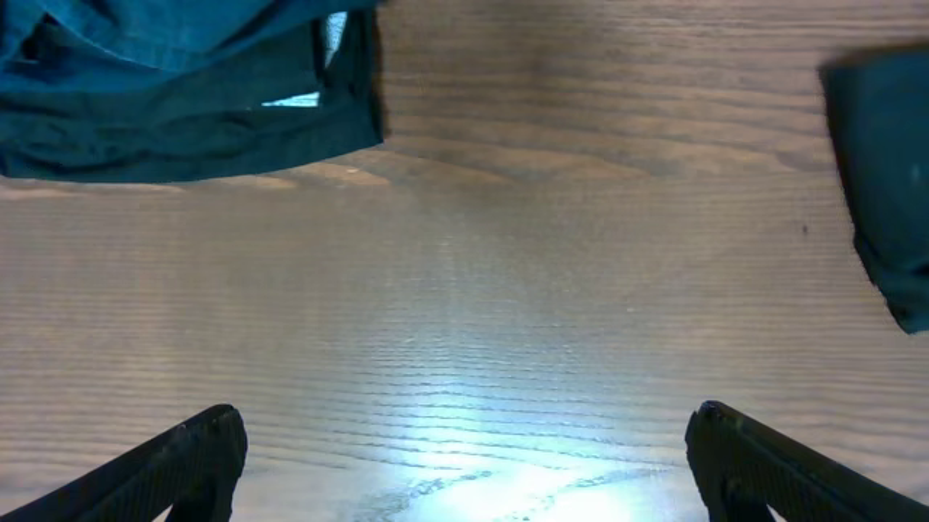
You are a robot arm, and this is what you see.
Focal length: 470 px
From the viewpoint of someone looking back toward the camera, is the white tag at (305, 100) on their left or right? Answer: right
Which side should I shove the white tag at (305, 100) from, right or left, so it slides out of the frame across the more distant side edge? Answer: left
